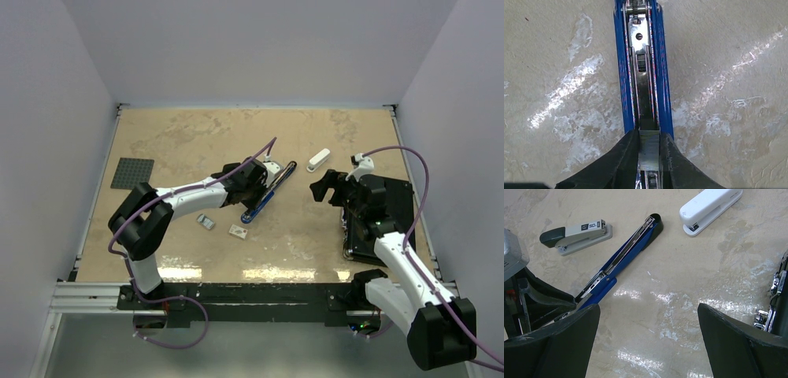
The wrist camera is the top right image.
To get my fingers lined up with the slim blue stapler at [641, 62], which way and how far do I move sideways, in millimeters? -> left: 4
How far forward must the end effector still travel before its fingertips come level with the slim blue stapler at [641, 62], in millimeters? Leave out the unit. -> 31
